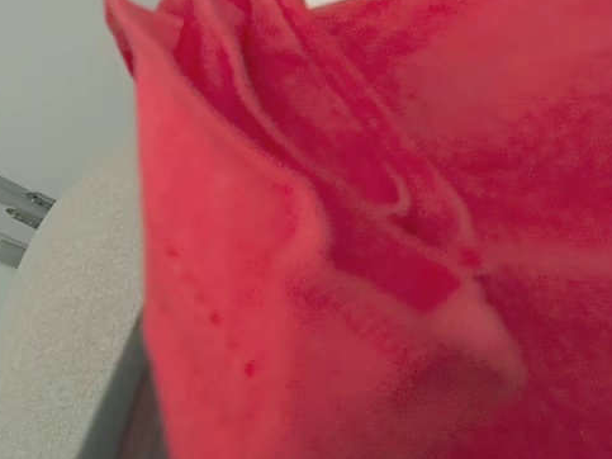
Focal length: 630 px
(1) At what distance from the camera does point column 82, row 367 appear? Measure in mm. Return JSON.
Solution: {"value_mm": 371}
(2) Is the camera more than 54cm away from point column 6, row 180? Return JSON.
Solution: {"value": true}
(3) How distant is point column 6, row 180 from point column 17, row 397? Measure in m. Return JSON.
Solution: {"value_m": 0.778}
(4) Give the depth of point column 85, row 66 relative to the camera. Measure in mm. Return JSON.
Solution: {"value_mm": 820}
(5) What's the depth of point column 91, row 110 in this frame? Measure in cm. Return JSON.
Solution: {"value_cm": 90.4}
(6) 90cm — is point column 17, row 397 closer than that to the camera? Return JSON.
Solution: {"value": true}
